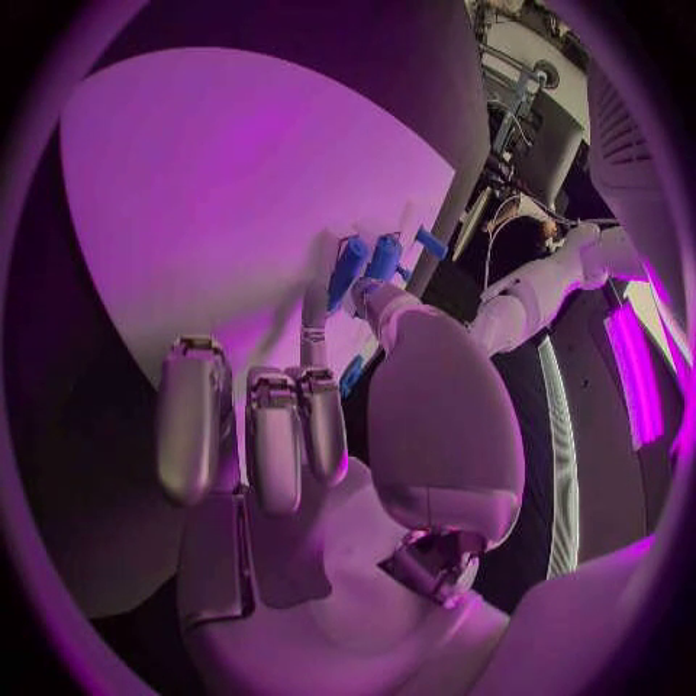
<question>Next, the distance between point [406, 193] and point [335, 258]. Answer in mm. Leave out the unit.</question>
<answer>109</answer>
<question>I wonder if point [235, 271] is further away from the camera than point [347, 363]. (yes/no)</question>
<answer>No.</answer>
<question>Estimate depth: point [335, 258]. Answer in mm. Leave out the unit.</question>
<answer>117</answer>
